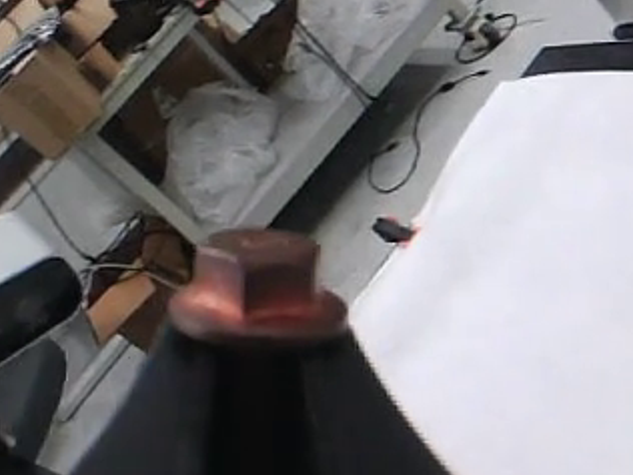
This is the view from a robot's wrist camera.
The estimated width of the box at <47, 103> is 8.0 in.
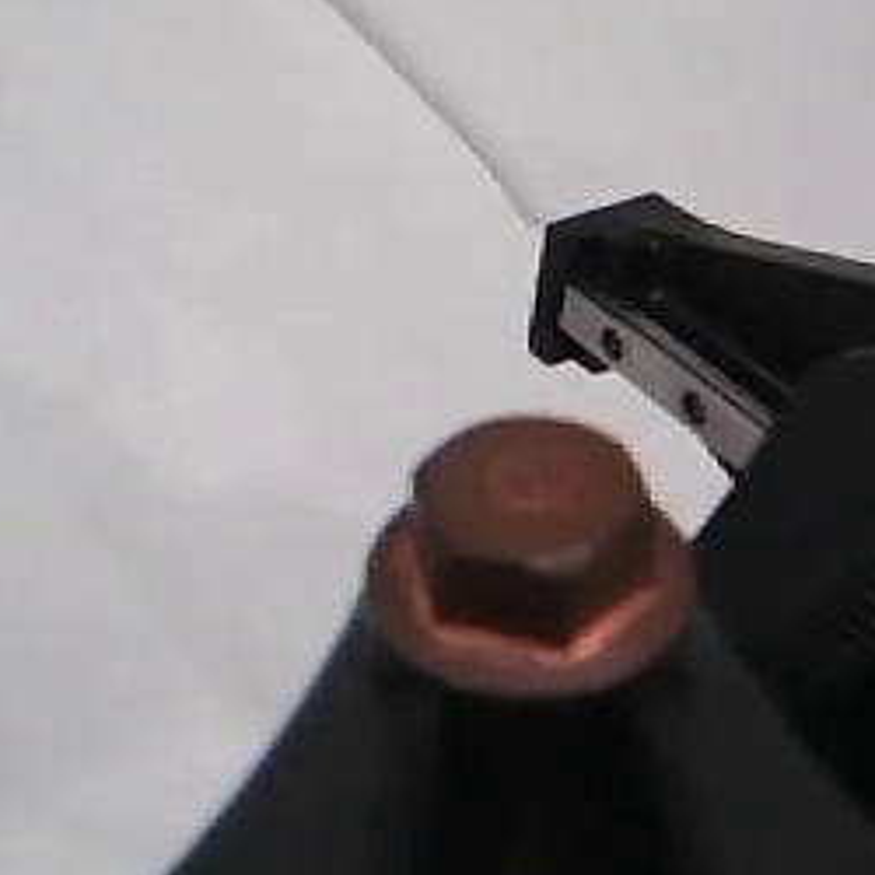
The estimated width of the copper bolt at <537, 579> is 0.7 in.
